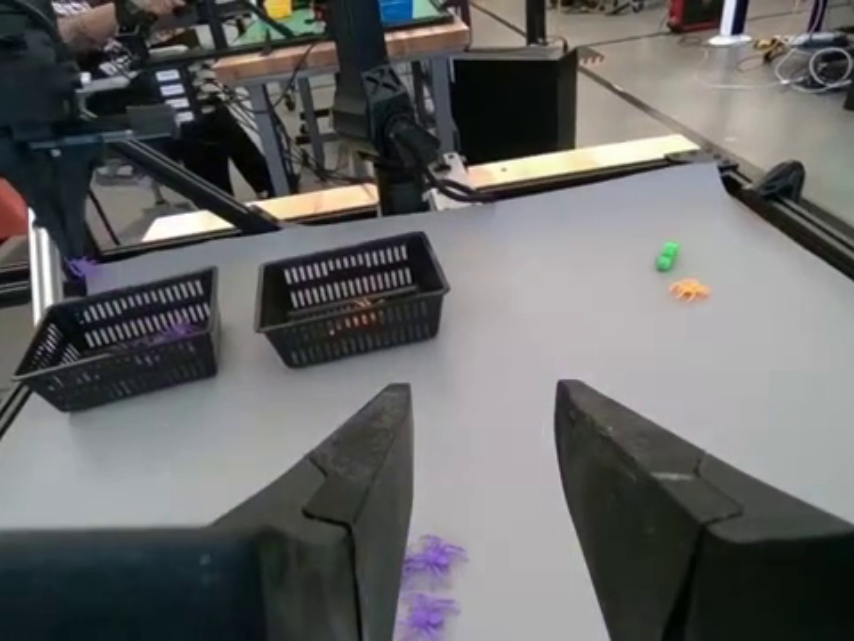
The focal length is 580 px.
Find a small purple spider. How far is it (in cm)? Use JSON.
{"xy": [433, 561], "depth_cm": 32.4}
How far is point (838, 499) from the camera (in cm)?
32.1
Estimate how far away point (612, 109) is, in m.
3.260
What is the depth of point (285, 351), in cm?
46.1
